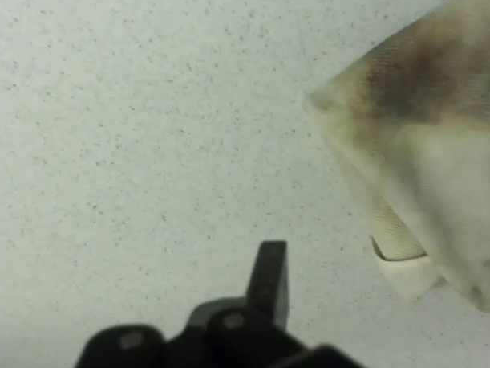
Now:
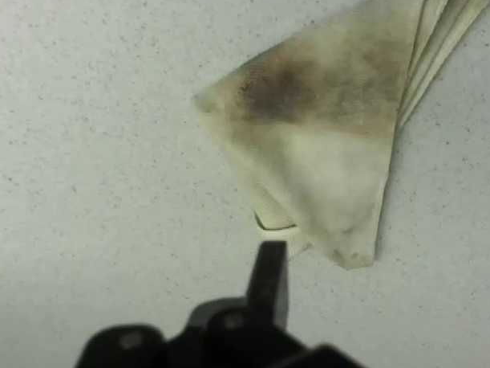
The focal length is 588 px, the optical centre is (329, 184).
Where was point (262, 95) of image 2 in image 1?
[392, 86]
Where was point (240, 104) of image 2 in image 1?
[365, 98]
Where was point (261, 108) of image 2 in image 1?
[390, 103]
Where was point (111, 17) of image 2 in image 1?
[215, 4]
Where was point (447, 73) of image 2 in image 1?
out of view
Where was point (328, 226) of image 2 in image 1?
[466, 256]
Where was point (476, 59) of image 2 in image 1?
out of view
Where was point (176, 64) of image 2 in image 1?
[287, 59]
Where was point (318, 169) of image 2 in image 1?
[456, 181]
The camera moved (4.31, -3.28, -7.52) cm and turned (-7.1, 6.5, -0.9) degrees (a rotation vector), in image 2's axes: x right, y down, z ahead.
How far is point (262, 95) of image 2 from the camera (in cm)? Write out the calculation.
Same point in image 1: (392, 86)
Lens distortion: small
Corrected for the turn = (392, 86) rotated by (7.1, -6.5, 0.9) degrees = (328, 10)
Disparity in y = 10 - 95 = -85 px
Pixels from centre = 10 - 184 = -174 px
Depth = (focal length · move down - pixels from centre · move ahead) / disparity = (588 · (-3.28) - (-174) · (-7.52)) / (-85) = (-1928.64 - 1308.48) / (-85) = -3237.12 / (-85) = 38.1 cm
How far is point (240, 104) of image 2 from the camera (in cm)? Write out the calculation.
Same point in image 1: (365, 98)
Lens distortion: small
Corrected for the turn = (365, 98) rotated by (7.1, -6.5, 0.9) degrees = (300, 22)
Disparity in y = 22 - 104 = -82 px
Pixels from centre = 22 - 184 = -162 px
Depth = (focal length · move down - pixels from centre · move ahead) / disparity = (588 · (-3.28) - (-162) · (-7.52)) / (-82) = (-1928.64 - 1218.24) / (-82) = -3146.88 / (-82) = 38.4 cm
